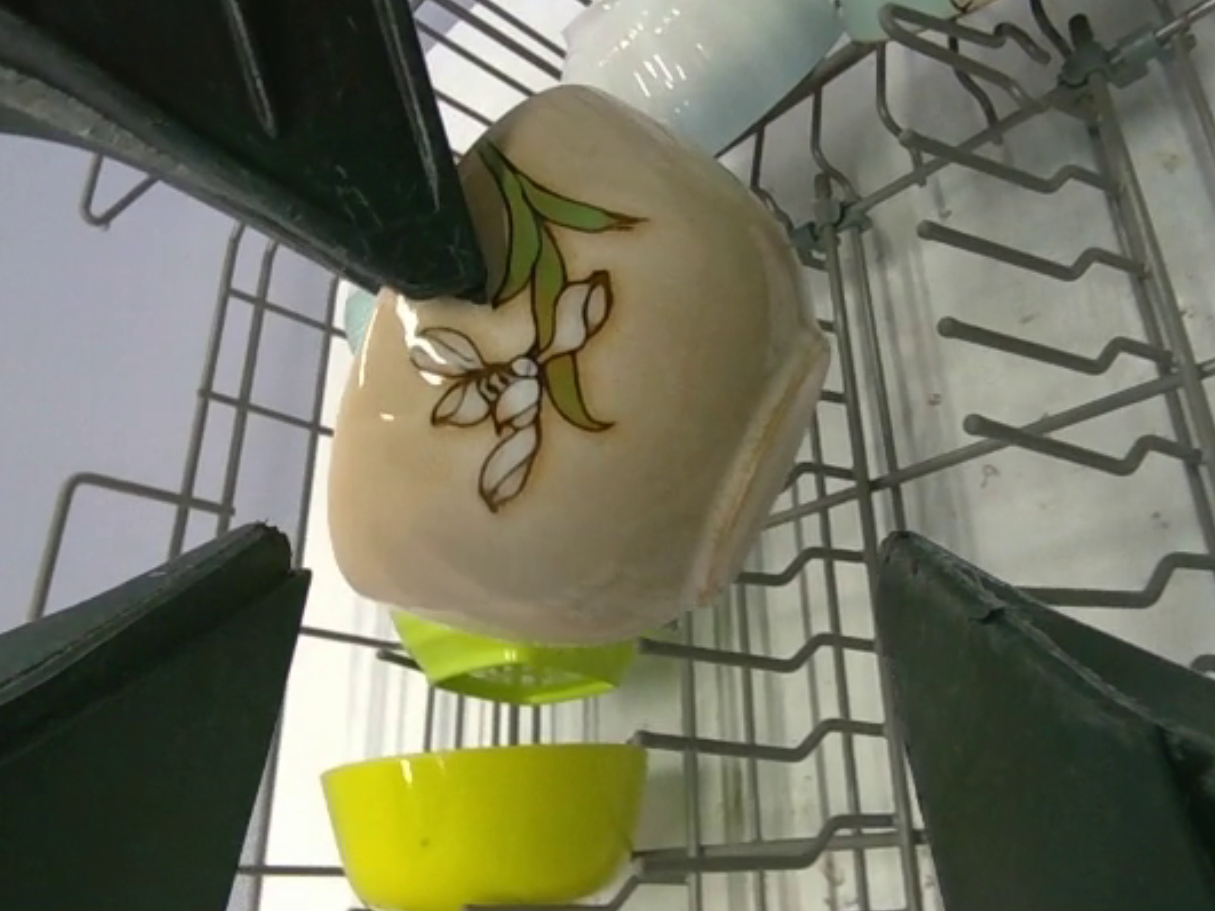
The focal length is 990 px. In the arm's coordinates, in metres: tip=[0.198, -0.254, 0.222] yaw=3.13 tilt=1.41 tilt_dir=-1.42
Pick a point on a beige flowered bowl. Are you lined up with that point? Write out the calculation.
Beige flowered bowl: at (575, 417)
Where the gripper would land if lowered vertically: (1132, 731)
Offset right in the image ≈ 0.001 m
Offset up in the image ≈ 0.021 m
Image right, in the arm's axes = (cos(yaw), sin(yaw)) = (cos(3.13), sin(3.13)) = (-1.000, 0.012)
Image up, in the arm's axes = (-sin(yaw), cos(yaw)) = (-0.012, -1.000)
Move = offset right * image right + offset up * image up = 0.001 * (-1.000, 0.012) + 0.021 * (-0.012, -1.000) = (-0.001, -0.021) m
Target = tip + move = (0.198, -0.254) + (-0.001, -0.021) = (0.197, -0.275) m
Distance to move = sqrt((-0.001)^2 + (-0.021)^2) = 0.021 m
Lined up (within 0.02 m)? 0.021 >= 0.02, so no
